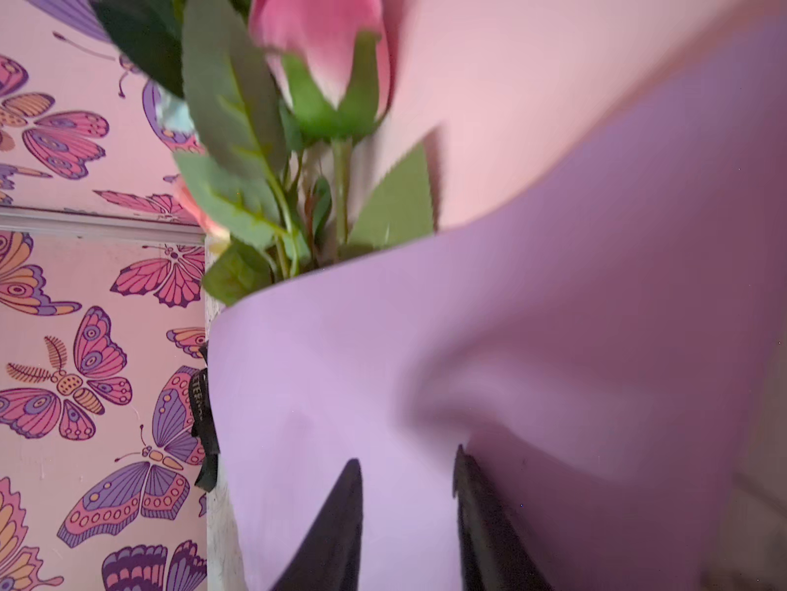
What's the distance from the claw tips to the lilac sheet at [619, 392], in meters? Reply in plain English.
The straight-line distance between the gripper tips and the lilac sheet at [619, 392] is 0.060 m.

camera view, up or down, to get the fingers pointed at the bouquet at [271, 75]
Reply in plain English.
As shown by the wrist cam, the gripper reaches the bouquet at [271, 75] in aim by moving up.

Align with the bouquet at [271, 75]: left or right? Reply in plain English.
Relative to my fingers, the bouquet at [271, 75] is on my left.

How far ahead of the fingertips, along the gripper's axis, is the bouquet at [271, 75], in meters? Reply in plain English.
Projected onto the approach axis, the distance from the fingertips to the bouquet at [271, 75] comes to 0.079 m.

